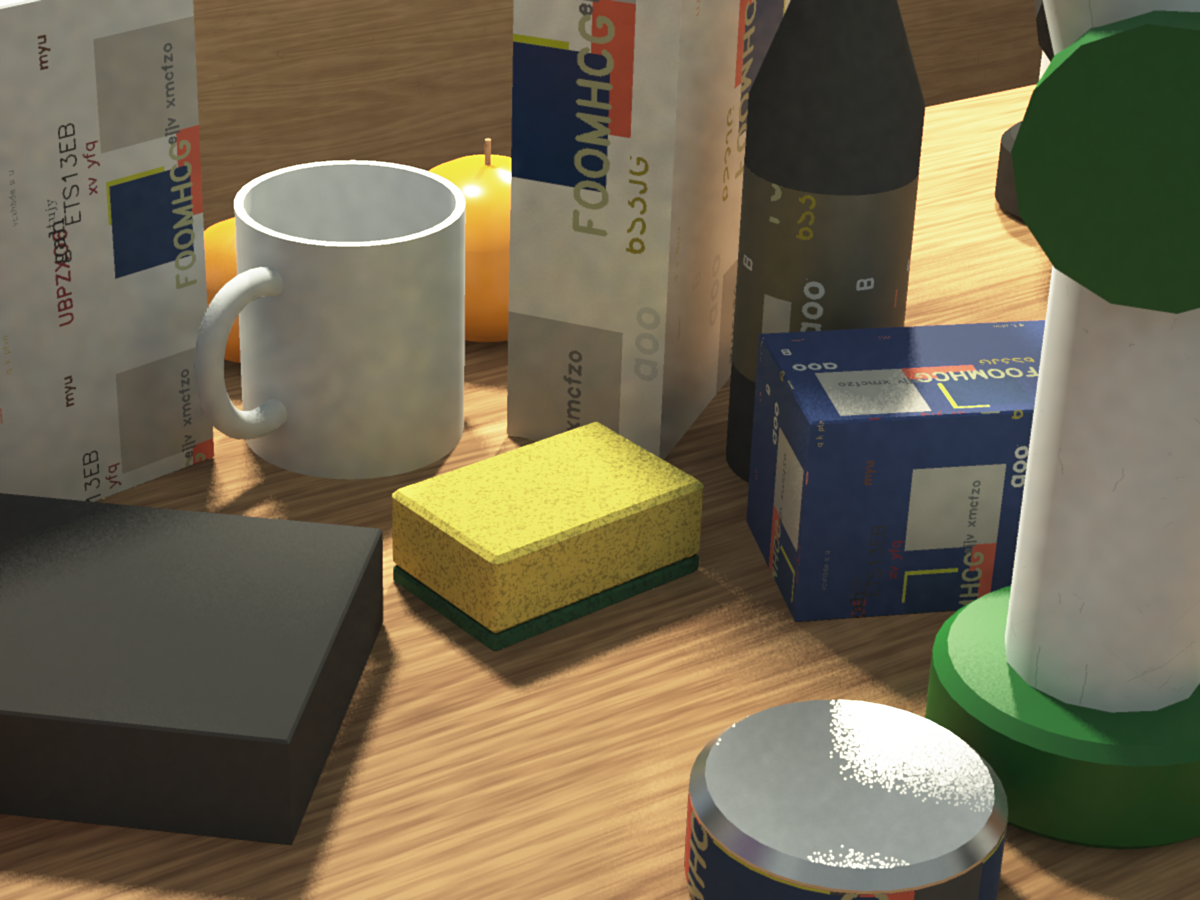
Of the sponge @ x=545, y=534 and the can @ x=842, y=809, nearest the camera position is the can.
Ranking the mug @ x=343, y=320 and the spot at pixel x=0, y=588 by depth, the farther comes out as the mug @ x=343, y=320.
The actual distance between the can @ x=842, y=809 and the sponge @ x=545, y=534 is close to 16cm.
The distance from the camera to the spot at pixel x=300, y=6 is 133cm.
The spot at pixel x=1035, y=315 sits 100cm from the camera.
